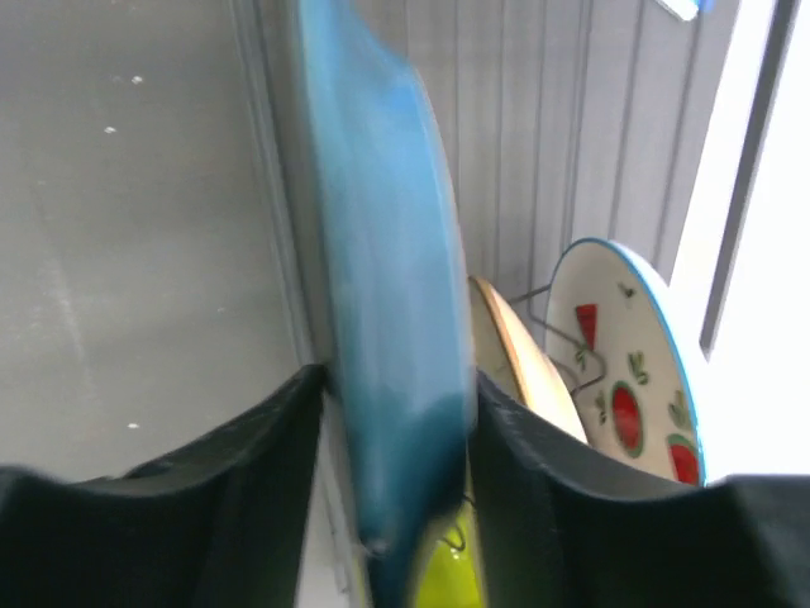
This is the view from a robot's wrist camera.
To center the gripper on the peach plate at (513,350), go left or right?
Pretty sure it's right.
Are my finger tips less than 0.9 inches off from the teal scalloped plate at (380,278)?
No
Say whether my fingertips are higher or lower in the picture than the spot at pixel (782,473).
In the picture, the fingertips appear higher than the spot at pixel (782,473).
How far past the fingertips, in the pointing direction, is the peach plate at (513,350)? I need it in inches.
Around 0.8 inches forward.
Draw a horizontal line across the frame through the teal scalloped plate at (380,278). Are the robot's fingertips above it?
No.
